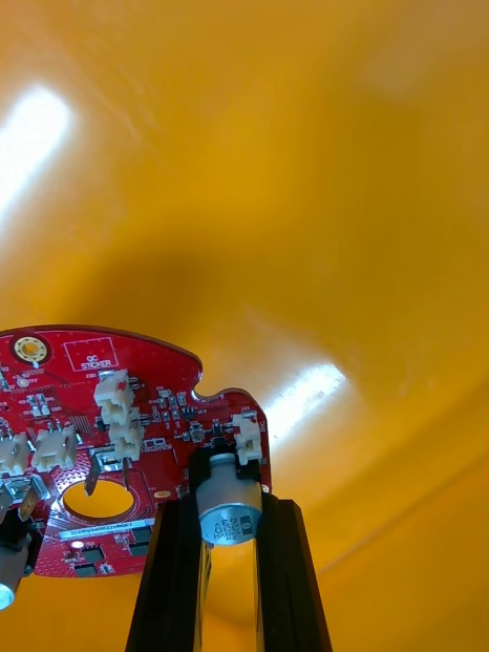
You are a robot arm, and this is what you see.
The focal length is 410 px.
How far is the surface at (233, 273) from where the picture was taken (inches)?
around 5 in
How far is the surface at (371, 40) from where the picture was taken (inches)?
around 4 in
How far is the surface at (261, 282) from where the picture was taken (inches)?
around 6 in
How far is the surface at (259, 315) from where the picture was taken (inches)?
around 6 in
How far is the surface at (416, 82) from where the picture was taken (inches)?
around 5 in
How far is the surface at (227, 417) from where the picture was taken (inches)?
around 4 in
